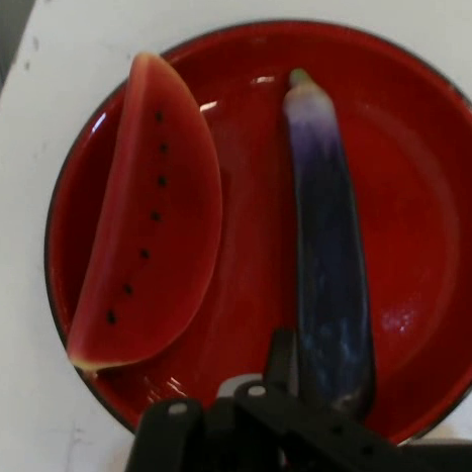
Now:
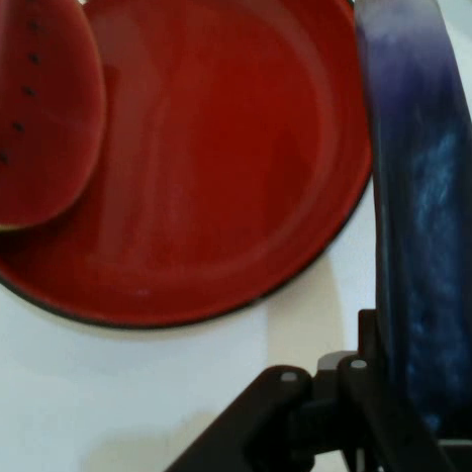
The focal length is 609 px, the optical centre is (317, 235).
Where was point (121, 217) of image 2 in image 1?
[232, 337]
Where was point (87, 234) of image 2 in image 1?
[197, 354]
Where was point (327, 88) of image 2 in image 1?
[454, 206]
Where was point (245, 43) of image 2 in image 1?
[365, 155]
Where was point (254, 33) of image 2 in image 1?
[375, 144]
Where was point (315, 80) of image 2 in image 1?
[440, 196]
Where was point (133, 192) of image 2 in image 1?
[245, 309]
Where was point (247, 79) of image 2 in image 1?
[366, 192]
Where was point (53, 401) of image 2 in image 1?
out of view
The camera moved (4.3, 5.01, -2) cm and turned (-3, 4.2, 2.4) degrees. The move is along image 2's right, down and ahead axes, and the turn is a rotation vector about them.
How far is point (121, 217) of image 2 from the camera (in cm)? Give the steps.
Match in image 1: (232, 337)
Lens distortion: small
Without the rotation = (232, 337) rotated by (3, -4.2, -2.4) degrees = (190, 310)
Disparity in y = 310 - 217 = 93 px
Pixels from centre = 310 - 235 = 75 px
Depth = (focal length * move down - pixels from centre * move ahead) / disparity = (609 * 5.01 - 75 * (-2)) / 93 = (3051.09 - (-150)) / 93 = 3201.09 / 93 = 34.4 cm
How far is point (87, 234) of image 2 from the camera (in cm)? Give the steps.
Match in image 1: (197, 354)
Lens distortion: small
Without the rotation = (197, 354) rotated by (3, -4.2, -2.4) degrees = (156, 329)
Disparity in y = 329 - 234 = 95 px
Pixels from centre = 329 - 235 = 94 px
Depth = (focal length * move down - pixels from centre * move ahead) / disparity = (609 * 5.01 - 94 * (-2)) / 95 = (3051.09 - (-188)) / 95 = 3239.09 / 95 = 34.1 cm
